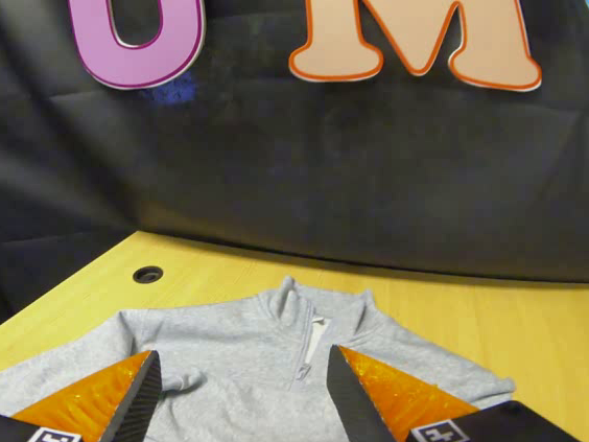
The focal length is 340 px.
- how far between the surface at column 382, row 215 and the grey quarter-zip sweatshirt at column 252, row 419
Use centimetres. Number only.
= 36.6
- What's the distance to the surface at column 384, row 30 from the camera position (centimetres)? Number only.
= 36.8
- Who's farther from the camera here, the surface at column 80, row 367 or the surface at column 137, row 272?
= surface at column 137, row 272
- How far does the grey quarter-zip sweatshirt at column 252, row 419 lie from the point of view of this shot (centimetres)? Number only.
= 26.5
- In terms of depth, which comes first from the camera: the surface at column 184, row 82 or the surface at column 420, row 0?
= surface at column 420, row 0
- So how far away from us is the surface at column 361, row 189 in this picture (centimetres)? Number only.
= 49.1
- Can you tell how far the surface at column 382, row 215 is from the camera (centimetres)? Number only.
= 50.1
